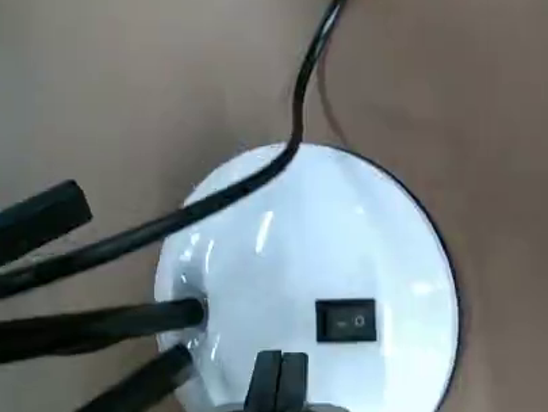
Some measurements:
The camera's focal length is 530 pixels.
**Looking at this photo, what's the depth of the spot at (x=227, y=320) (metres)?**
0.226 m.

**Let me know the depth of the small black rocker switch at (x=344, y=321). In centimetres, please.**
19.8 cm.

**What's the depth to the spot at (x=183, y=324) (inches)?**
8.8 in.

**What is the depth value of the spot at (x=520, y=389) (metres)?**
0.179 m.

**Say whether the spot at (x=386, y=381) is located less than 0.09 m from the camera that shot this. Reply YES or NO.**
NO.

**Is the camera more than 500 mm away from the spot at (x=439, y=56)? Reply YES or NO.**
NO.

